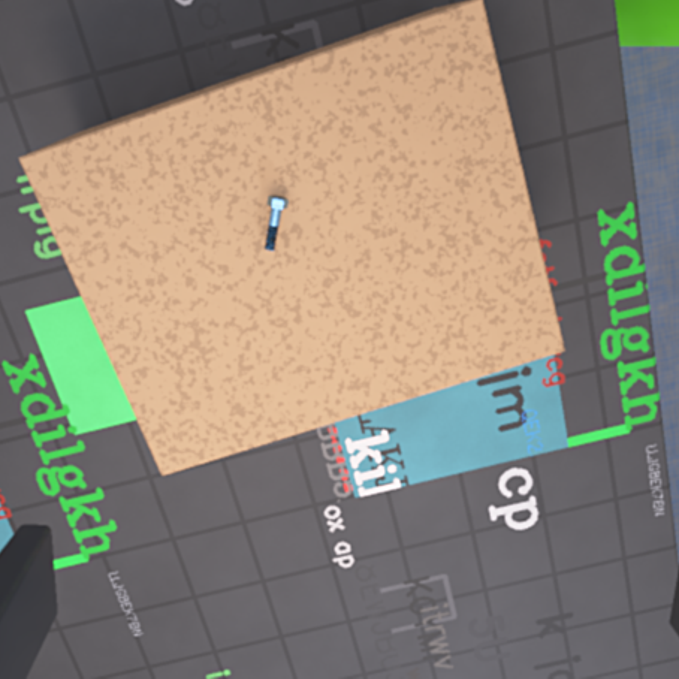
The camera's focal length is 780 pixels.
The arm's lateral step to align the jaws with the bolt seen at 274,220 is 1.8 cm left.
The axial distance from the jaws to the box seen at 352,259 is 18.0 cm.
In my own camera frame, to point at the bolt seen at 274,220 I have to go up.
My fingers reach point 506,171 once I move 6.1 cm right, 3.6 cm up and 18.0 cm forward.
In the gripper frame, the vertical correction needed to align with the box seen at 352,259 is 0.6 cm up.
